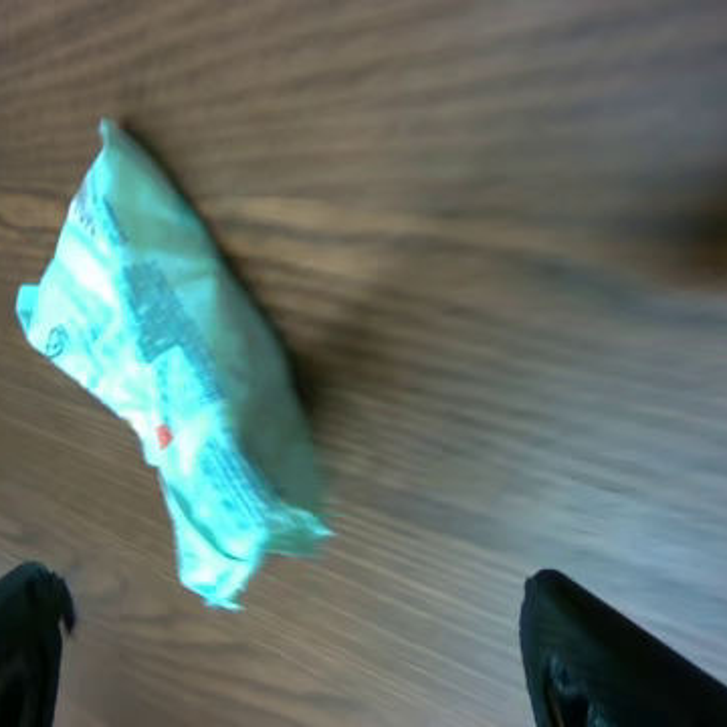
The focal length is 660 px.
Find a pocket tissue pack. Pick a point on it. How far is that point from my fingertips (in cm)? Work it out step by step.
Where the fingertips would meet: at (305, 601), depth ≈ 9.5 cm
Pocket tissue pack: at (140, 316), depth ≈ 15.6 cm
Ahead = object depth - fingertip depth = 15.6 - 9.5 = 6.1 cm
Right of the fingertips ≈ -4.0 cm
Down from the fingertips ≈ -4.5 cm
Distance = sqrt(ahead^2 + right^2 + down^2) = sqrt(6.1^2 + (-4.0)^2 + (-4.5)^2) = 8.6 cm
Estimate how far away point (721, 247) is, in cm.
11.4
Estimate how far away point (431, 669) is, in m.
0.193
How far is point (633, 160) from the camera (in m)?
0.116
